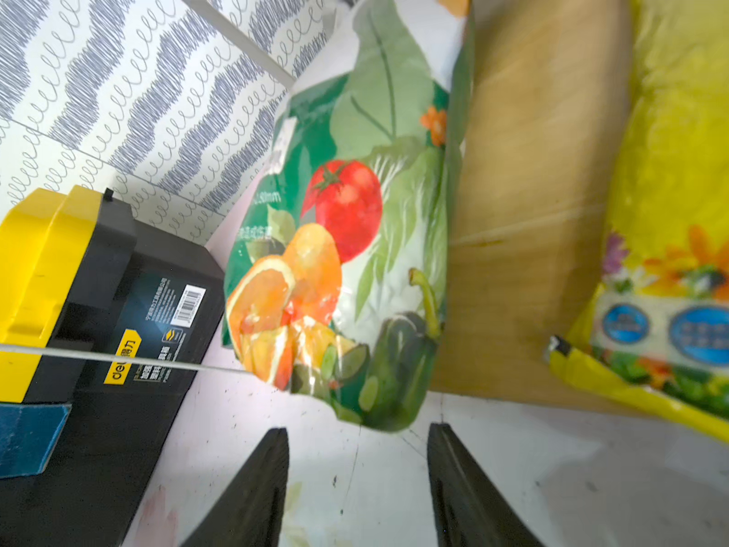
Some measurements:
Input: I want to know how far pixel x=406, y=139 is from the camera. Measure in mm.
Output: 99
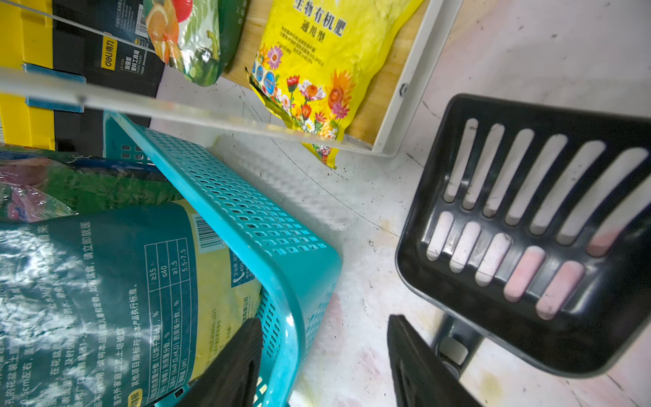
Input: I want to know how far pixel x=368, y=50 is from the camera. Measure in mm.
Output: 131
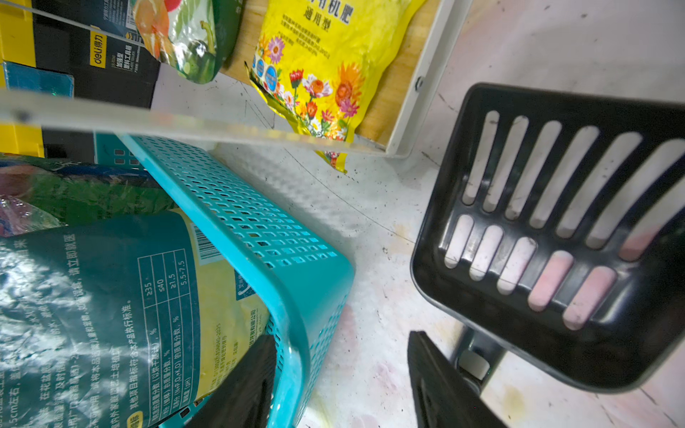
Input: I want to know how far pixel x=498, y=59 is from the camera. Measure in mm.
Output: 133
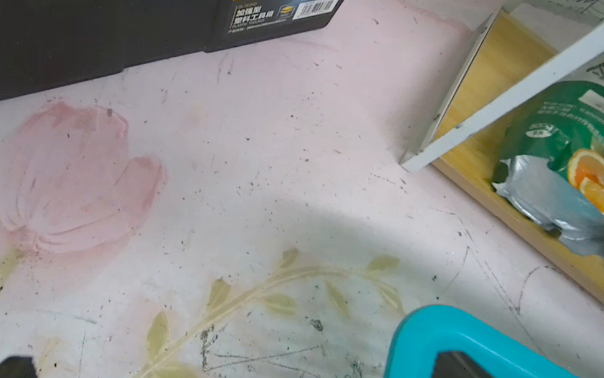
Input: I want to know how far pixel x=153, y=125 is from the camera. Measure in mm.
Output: 302
